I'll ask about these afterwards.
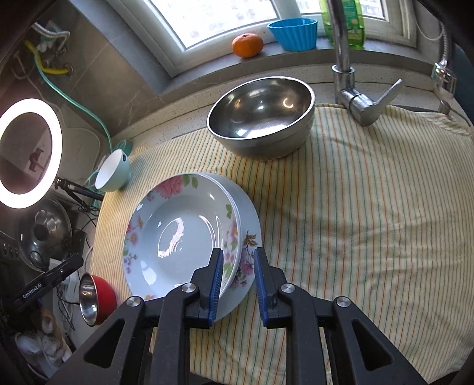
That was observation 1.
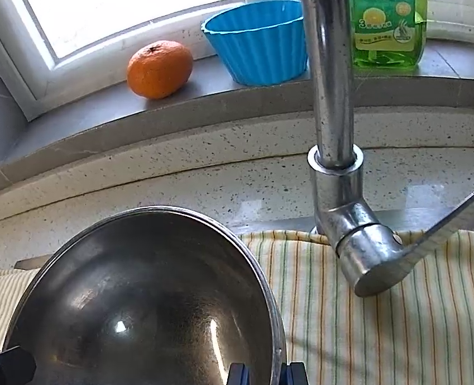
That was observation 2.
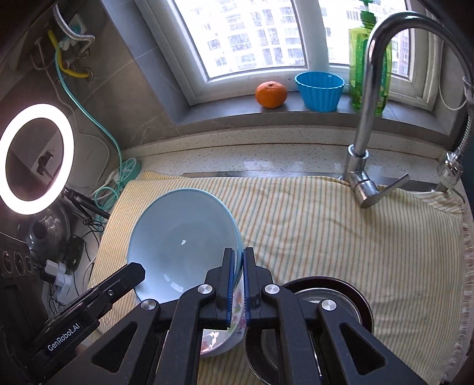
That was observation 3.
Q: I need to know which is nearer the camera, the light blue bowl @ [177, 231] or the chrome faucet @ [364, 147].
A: light blue bowl
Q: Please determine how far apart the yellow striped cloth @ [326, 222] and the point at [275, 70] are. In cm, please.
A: 41.0
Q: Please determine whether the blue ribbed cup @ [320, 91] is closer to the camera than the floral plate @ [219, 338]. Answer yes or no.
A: No
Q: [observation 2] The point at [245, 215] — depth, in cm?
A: 33.8
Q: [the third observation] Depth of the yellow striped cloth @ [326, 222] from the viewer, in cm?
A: 27.0
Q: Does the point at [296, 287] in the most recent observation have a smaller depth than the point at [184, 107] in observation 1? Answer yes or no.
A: Yes
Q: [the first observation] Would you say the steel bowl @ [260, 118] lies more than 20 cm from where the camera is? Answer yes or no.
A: Yes
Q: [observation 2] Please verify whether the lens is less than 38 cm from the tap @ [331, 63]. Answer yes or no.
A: Yes
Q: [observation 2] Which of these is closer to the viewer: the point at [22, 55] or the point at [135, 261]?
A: point at [135, 261]
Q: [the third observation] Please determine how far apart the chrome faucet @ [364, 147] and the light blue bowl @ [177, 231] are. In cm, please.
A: 27.7
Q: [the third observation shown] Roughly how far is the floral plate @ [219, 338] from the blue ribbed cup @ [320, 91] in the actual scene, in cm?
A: 44.5
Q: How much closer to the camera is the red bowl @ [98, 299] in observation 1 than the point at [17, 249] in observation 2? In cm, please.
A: 20.1
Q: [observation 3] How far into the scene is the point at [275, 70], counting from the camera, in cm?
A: 38.5
